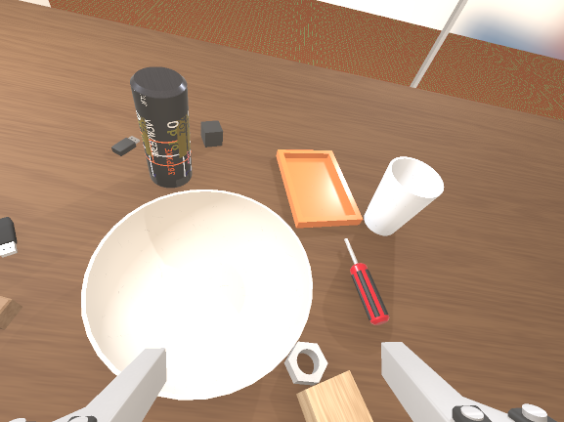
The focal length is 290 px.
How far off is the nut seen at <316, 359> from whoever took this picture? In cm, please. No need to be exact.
27 cm
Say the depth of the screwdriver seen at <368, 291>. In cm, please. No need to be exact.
31 cm
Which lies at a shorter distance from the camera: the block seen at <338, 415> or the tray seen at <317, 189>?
the block
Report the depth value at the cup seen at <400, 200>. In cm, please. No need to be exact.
33 cm
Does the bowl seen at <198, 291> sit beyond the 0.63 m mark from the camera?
no
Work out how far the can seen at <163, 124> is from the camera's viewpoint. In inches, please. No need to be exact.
11 in
